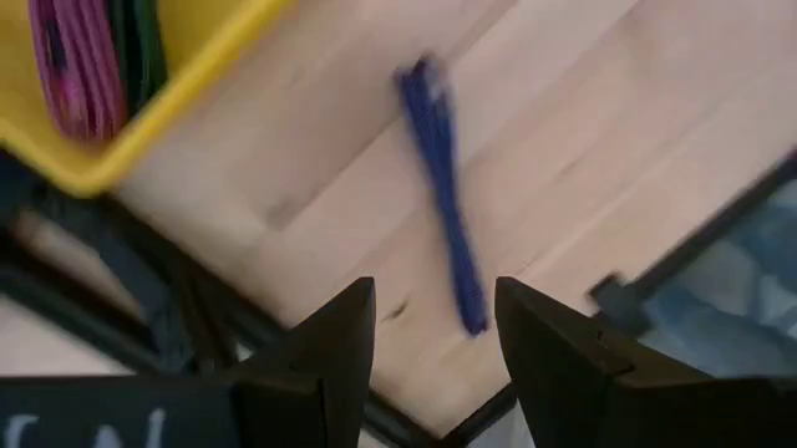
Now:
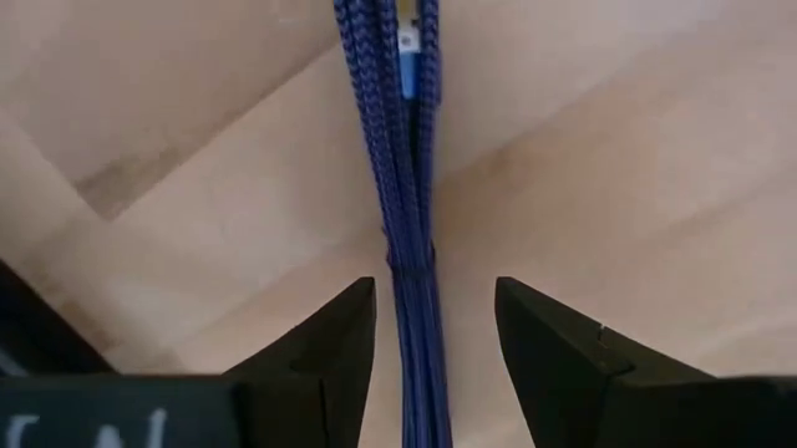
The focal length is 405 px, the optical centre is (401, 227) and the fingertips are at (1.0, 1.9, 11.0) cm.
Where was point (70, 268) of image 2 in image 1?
[258, 265]
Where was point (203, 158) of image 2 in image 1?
[332, 189]
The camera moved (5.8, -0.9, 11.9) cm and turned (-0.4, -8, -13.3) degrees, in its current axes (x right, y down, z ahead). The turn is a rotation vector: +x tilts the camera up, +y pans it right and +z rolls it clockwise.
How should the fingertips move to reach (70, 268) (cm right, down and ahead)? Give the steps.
Match in image 1: (258, 265)
Lens distortion: small
Corrected for the turn = (258, 265) rotated by (0.4, 8, 13.3) degrees = (314, 235)
Parallax in x = 314 - 70 = 244 px
Pixels from centre = 314 - 401 = -87 px
Depth = (focal length * move right - pixels from centre * move ahead) / parallax = (405 * 5.8 - (-87) * 11.9) / 244 = (2349 - (-1035.3)) / 244 = 3384.3 / 244 = 13.9 cm
Right of the camera = (x - centre x) * depth / focal length = (70 - 401) * 13.9 / 405 = -11.4 cm
Down from the camera = (y - centre y) * depth / focal length = (268 - 227) * 13.9 / 405 = 1.4 cm
From the fingertips = (right, down, depth) - fingertips = (-11.4, 1.4, 13.9) - (1.0, 1.9, 11.0) = (-12.4, -0.5, 2.9) cm
Between the fingers? no
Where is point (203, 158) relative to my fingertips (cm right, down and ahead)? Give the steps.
Match in image 1: (332, 189)
Lens distortion: small
Corrected for the turn = (332, 189) rotated by (0.4, 8, 13.3) degrees = (399, 178)
Parallax in x = 399 - 203 = 196 px
Pixels from centre = 399 - 401 = -2 px
Depth = (focal length * move right - pixels from centre * move ahead) / parallax = (405 * 5.8 - (-2) * 11.9) / 196 = (2349 - (-23.8)) / 196 = 2372.8 / 196 = 12.1 cm
Right of the camera = (x - centre x) * depth / focal length = (203 - 401) * 12.1 / 405 = -5.9 cm
Down from the camera = (y - centre y) * depth / focal length = (158 - 227) * 12.1 / 405 = -2.1 cm
From the fingertips = (right, down, depth) - fingertips = (-5.9, -2.1, 12.1) - (1.0, 1.9, 11.0) = (-6.9, -4.0, 1.1) cm
Between the fingers? no
